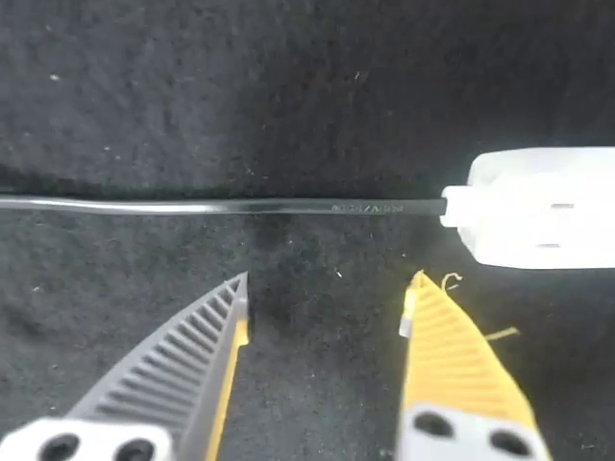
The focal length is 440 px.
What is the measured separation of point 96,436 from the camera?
70mm

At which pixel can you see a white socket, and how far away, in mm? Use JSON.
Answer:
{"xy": [539, 206], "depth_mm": 112}

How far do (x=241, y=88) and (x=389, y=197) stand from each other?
0.173 feet

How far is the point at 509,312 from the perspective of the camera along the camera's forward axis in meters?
0.153

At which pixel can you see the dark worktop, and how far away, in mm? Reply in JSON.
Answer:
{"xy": [287, 77], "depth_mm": 114}

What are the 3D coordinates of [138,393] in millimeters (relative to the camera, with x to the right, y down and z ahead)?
(-30, 32, 82)

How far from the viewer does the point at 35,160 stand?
4.78 inches

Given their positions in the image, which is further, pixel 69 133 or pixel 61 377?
pixel 61 377

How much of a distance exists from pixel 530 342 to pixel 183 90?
14.6 centimetres

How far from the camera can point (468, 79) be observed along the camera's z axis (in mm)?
116

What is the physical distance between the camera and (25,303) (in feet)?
0.472

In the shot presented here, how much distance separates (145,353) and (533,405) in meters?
0.157

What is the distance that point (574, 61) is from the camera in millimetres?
115

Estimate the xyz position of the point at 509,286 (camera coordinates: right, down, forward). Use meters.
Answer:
(0.072, 0.021, 0.147)

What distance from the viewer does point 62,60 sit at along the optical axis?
0.360 feet

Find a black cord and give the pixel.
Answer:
(221, 206)

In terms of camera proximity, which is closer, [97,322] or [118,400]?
[118,400]

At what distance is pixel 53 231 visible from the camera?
0.432ft

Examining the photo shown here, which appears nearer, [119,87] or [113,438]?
[113,438]

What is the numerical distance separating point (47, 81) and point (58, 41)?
0.41 inches
